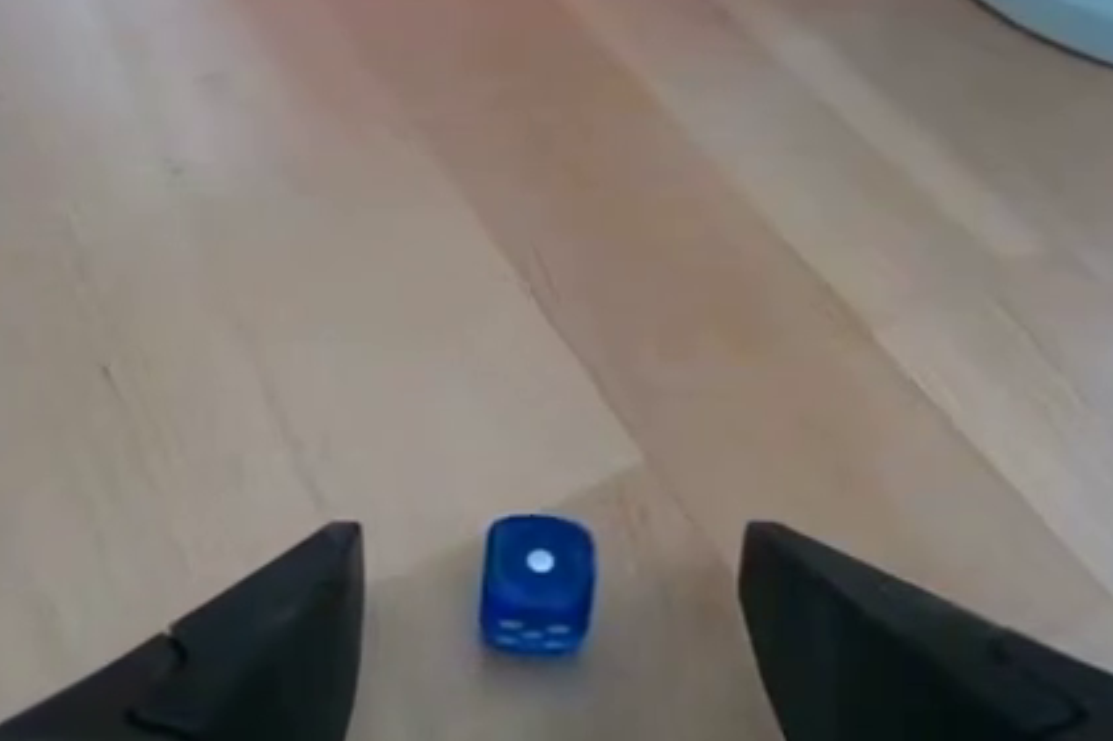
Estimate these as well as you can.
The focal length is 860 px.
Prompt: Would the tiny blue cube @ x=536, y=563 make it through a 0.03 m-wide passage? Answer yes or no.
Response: Yes

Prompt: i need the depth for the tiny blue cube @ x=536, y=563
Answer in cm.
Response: 11

